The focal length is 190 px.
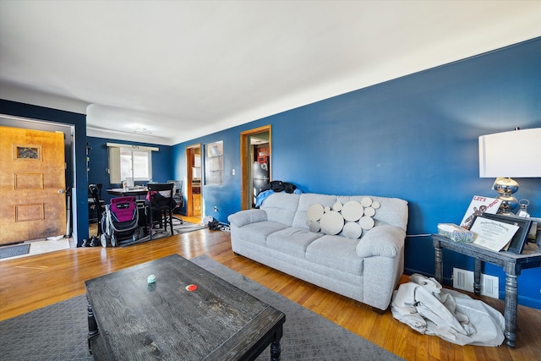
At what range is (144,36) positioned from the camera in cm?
178

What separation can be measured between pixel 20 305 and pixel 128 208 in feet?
5.80

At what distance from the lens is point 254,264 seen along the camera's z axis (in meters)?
2.61

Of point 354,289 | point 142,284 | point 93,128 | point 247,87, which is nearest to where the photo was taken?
point 142,284

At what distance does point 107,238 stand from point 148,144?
141 inches

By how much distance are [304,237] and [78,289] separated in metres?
2.49

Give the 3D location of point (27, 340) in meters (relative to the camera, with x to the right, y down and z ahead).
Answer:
(-1.77, 1.17, 1.40)

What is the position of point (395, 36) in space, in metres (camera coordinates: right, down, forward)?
(1.19, -1.37, 1.83)

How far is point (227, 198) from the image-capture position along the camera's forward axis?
458 cm

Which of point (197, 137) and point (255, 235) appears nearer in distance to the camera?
point (255, 235)

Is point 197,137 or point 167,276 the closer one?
point 167,276

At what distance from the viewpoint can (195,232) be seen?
4129 millimetres

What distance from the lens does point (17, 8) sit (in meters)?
1.46

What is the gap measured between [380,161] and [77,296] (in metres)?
3.65

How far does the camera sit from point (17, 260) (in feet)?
8.91

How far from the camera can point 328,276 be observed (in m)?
1.87

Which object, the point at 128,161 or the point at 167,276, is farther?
the point at 128,161

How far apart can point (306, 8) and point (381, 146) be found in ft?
5.66

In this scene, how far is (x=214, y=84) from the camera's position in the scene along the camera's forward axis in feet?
9.05

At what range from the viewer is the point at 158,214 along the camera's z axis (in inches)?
173

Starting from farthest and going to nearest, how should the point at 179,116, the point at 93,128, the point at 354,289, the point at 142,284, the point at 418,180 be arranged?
the point at 93,128
the point at 179,116
the point at 418,180
the point at 354,289
the point at 142,284

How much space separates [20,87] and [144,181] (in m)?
3.58

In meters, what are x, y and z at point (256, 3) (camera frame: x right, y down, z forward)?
(-0.11, -1.35, 1.46)
